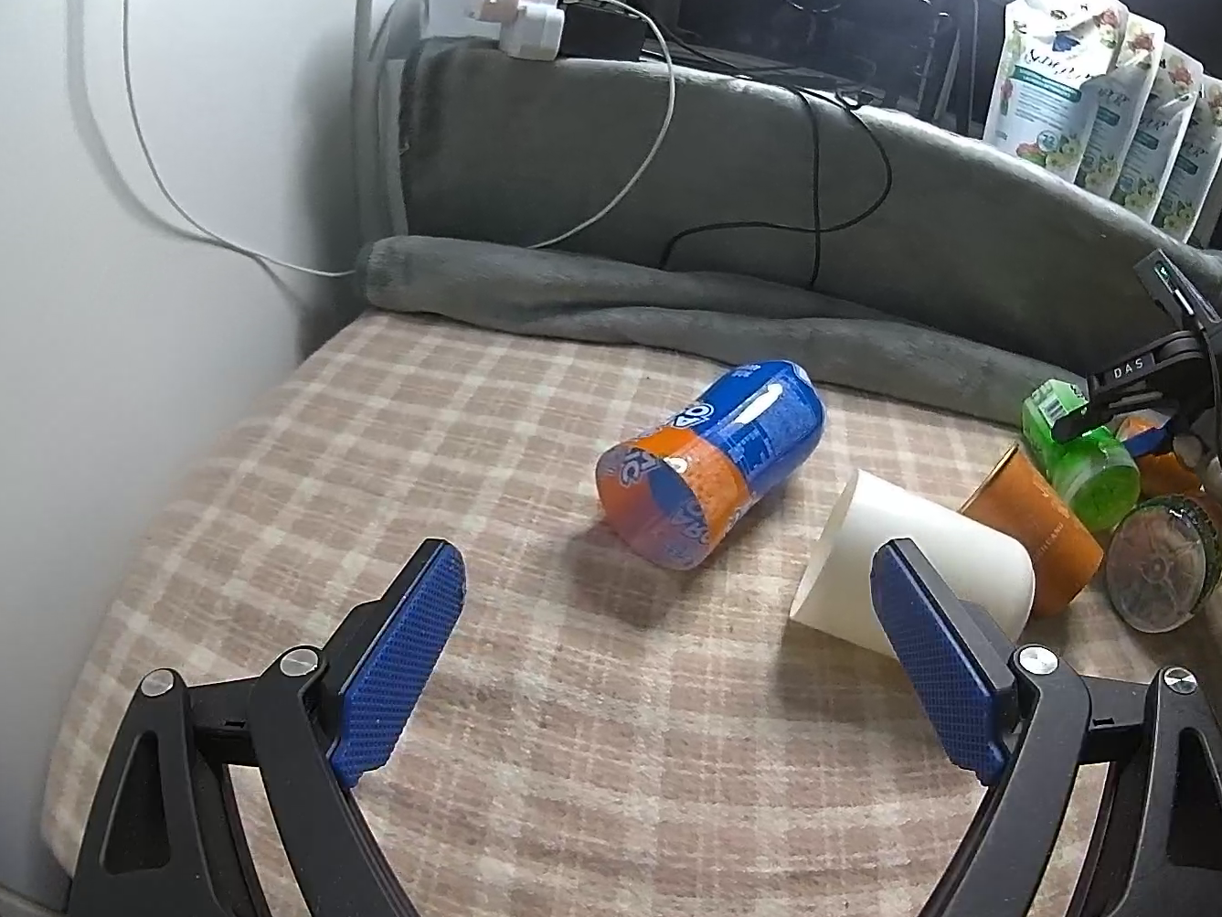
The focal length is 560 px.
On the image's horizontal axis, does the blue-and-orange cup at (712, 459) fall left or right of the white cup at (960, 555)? left
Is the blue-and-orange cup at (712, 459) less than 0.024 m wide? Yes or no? no
